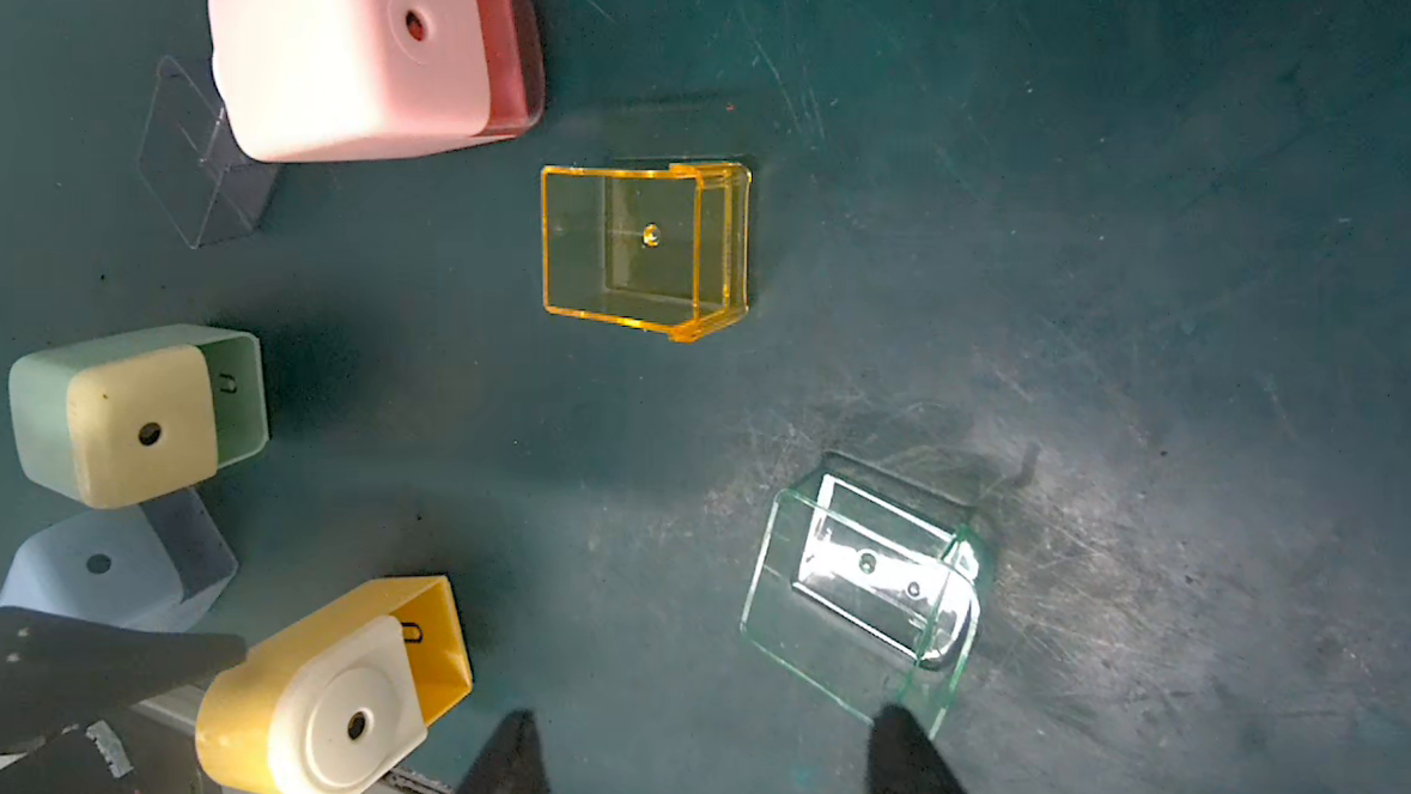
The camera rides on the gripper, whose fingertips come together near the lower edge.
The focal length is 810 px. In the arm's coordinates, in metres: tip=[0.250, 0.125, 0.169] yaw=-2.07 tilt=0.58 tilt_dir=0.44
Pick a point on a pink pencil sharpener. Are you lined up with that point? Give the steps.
Pink pencil sharpener: at (373, 29)
Where the gripper would land: (948, 421)
Error right in the picture ~ -0.142 m
Error up in the picture ~ 0.102 m
Picture right, in the arm's axes = (cos(yaw), sin(yaw)) = (cos(-2.07), sin(-2.07)) = (-0.479, -0.878)
Picture up, in the arm's axes = (-sin(yaw), cos(yaw)) = (0.878, -0.479)
Move = error right * picture right + error up * picture up = -0.142 * (-0.479, -0.878) + 0.102 * (0.878, -0.479) = (0.158, 0.076) m
Target = tip + move = (0.250, 0.125) + (0.158, 0.076) = (0.408, 0.201) m
Distance to move = sqrt(0.158**2 + 0.076**2) = 0.175 m
Lined up (within 0.02 m)? 0.175 >= 0.02, so no
